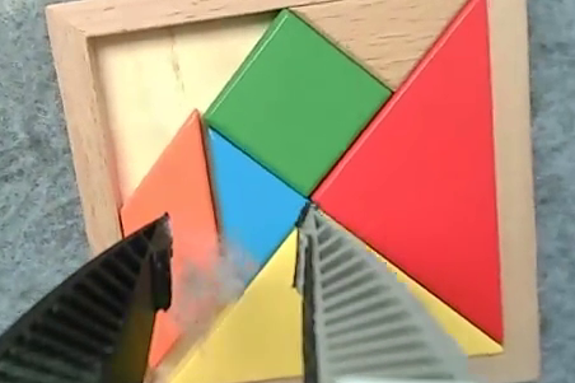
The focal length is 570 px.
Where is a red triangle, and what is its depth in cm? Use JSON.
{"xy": [411, 187], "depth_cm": 15.1}
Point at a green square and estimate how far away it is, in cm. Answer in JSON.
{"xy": [298, 102], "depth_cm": 14.8}
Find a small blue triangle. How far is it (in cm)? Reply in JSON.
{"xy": [258, 208], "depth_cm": 15.4}
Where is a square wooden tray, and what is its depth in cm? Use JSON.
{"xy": [143, 57], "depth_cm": 15.5}
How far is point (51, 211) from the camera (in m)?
0.166
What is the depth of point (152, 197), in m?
0.155
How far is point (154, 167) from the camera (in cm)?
15.5
